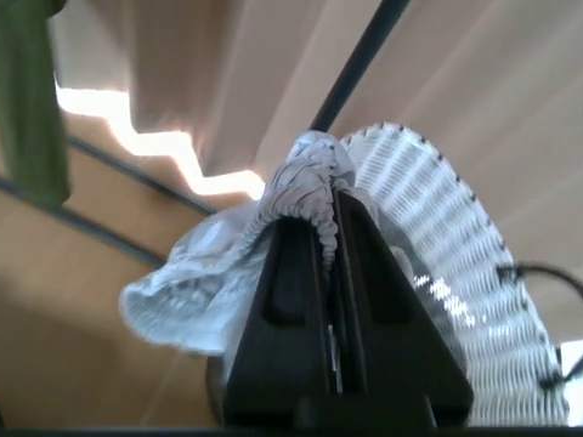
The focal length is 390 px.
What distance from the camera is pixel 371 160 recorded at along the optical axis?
0.648m

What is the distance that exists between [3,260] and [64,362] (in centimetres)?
21.3

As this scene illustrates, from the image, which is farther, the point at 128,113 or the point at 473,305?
the point at 128,113

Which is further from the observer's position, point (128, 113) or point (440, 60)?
point (128, 113)

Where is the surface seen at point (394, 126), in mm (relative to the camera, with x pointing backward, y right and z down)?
(-594, 156, -138)

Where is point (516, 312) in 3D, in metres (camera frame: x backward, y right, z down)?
(-0.494, 0.286, 0.119)

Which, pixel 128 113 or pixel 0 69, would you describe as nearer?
pixel 0 69

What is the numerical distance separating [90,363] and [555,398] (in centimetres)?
66.6

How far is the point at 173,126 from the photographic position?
2.848ft

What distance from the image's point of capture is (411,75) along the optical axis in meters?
0.636

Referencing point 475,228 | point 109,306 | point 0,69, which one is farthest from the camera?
point 109,306

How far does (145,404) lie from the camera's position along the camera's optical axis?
654 mm

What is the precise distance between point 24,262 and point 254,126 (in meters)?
0.499

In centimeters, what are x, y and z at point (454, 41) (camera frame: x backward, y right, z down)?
(-57.4, 24.0, -25.9)

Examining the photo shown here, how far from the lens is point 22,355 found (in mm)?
630

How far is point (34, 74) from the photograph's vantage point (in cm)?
37.7

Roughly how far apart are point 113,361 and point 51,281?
0.596 ft

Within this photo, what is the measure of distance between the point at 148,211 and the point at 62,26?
402 millimetres

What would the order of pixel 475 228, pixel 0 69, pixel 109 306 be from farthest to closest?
pixel 109 306
pixel 475 228
pixel 0 69

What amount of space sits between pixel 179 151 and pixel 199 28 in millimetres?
290

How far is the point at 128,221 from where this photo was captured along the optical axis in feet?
2.567

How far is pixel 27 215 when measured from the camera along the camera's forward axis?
2.393ft

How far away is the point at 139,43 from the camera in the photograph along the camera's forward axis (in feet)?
2.392
